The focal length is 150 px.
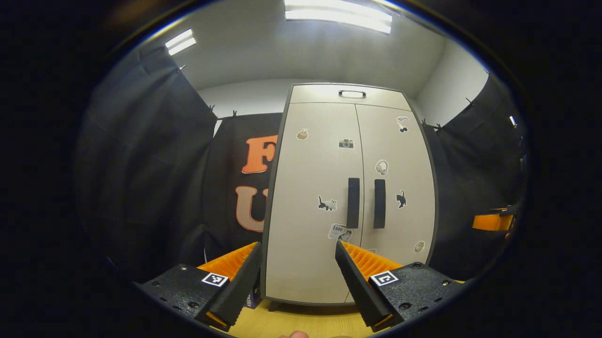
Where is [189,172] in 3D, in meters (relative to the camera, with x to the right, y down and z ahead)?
(-0.682, 0.012, 0.752)

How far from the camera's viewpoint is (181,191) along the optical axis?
2.172ft

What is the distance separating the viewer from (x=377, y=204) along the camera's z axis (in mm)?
340

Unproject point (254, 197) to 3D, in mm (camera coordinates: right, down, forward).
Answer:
(-292, 190, 916)

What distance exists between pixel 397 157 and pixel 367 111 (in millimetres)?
226

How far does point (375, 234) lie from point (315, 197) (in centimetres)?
20.3

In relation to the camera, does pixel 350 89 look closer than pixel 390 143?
No

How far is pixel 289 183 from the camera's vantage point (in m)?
0.427

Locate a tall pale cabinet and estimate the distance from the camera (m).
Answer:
[305,178], 0.425 m

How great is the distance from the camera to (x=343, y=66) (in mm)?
1561

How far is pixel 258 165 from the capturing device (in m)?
0.981

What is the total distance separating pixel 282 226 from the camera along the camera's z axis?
0.383 metres

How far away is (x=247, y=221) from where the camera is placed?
2.900ft

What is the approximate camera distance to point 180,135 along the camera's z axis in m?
0.644

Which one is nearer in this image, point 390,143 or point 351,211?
point 351,211

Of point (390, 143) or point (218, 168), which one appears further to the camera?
point (218, 168)

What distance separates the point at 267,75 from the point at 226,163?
1855 millimetres

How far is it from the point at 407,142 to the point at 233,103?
86.14 inches
